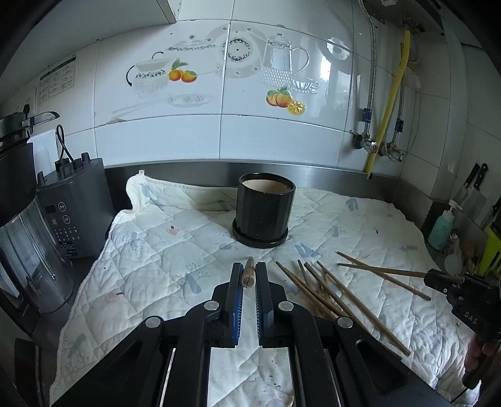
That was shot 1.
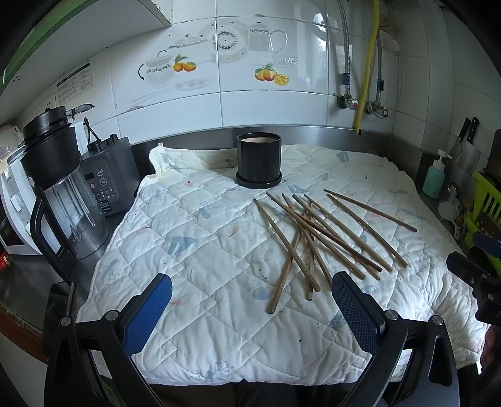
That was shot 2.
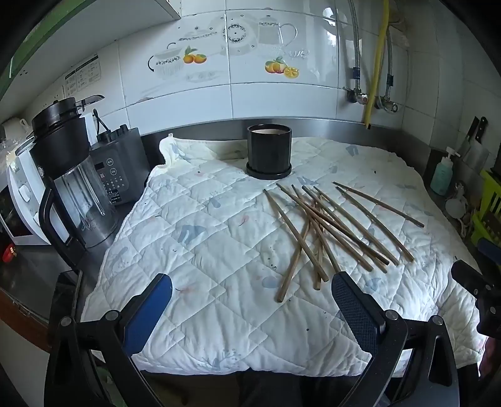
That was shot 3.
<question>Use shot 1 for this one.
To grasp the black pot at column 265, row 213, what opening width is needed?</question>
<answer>The real width of the black pot at column 265, row 213 is roughly 99 millimetres.</answer>
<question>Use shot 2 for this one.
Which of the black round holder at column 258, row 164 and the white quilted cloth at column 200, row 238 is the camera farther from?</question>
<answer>Checking the black round holder at column 258, row 164 against the white quilted cloth at column 200, row 238, the farther from the camera turns out to be the black round holder.</answer>
